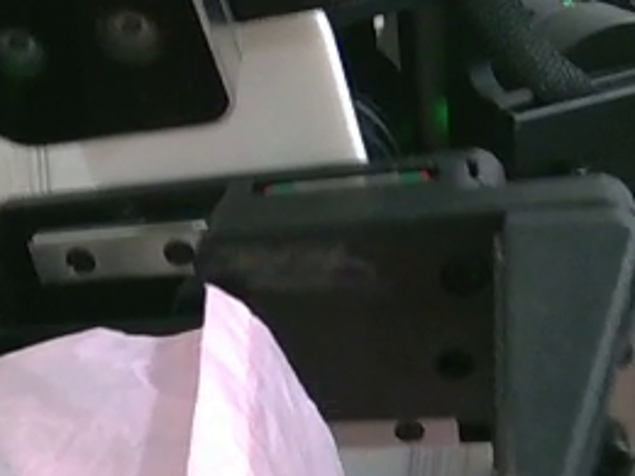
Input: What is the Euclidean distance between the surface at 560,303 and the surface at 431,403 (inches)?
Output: 1.7
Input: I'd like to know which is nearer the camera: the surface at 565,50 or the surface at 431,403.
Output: surface at 431,403
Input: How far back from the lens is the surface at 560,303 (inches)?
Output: 5.4
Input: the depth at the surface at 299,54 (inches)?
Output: 6.2
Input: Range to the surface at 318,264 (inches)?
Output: 6.1
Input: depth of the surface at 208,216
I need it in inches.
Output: 6.6
